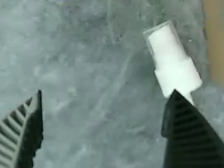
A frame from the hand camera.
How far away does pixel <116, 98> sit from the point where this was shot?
Roughly 19.3 cm
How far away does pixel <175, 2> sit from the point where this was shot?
Roughly 19.8 cm
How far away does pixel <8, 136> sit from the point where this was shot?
Roughly 10.3 cm
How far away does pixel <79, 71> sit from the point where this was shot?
Roughly 18.8 cm
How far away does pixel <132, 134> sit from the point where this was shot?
Roughly 19.6 cm
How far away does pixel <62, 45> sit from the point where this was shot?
Roughly 18.6 cm
